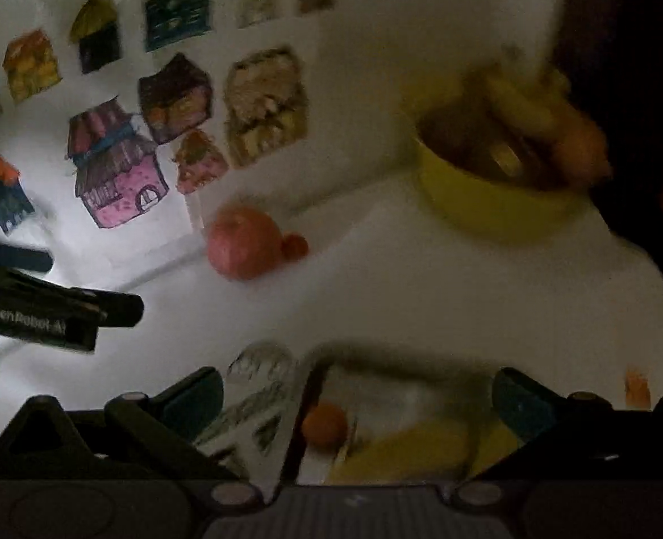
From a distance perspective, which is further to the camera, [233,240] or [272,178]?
[272,178]

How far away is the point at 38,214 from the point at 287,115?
241 mm

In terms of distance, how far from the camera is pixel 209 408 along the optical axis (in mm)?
115

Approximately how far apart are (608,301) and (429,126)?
256 mm

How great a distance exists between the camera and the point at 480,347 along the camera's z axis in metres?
0.342

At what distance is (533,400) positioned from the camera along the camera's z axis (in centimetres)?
9.8

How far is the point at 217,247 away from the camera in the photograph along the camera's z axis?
1.216 ft

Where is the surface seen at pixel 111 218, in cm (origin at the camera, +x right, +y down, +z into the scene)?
(-19.6, -4.5, 33.7)

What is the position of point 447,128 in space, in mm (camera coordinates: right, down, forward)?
(108, -134, 374)

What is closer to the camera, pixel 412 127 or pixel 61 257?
pixel 61 257

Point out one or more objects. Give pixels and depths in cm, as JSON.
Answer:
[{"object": "small red-orange fruit", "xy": [295, 246], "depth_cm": 39.5}, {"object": "small orange fruit", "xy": [324, 423], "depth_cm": 29.2}, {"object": "yellow fruit", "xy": [411, 443], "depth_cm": 24.8}]

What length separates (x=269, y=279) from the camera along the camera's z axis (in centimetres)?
38.9

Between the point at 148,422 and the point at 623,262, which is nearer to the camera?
the point at 148,422

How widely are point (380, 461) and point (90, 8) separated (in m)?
0.356

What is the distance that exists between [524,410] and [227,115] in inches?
12.65

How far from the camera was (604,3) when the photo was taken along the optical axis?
1.051 ft

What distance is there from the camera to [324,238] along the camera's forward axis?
42.2 centimetres

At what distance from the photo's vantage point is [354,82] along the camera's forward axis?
0.385 meters
